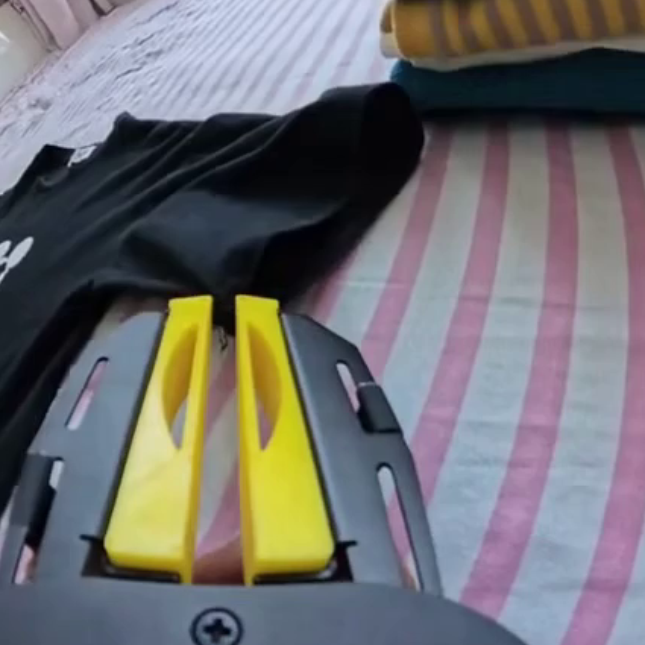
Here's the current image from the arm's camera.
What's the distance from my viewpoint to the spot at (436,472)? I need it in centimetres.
Around 14.4 cm.
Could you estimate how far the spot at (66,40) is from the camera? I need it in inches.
Around 58.6 in.
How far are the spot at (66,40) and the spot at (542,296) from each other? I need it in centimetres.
Around 226.5 cm.
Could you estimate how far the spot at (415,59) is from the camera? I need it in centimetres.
Around 20.5 cm.
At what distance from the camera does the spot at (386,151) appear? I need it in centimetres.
Around 23.6 cm.
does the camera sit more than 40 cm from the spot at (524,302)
No.
